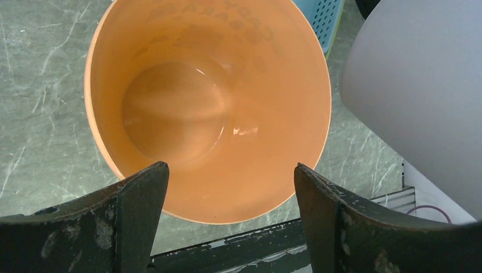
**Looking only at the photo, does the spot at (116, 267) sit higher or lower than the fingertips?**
In the photo, the spot at (116, 267) appears lower than the fingertips.

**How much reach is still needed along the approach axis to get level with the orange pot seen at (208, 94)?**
20.2 cm along the approach axis.

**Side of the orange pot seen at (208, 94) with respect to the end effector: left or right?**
Should be left.

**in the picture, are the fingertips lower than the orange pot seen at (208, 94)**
Yes.

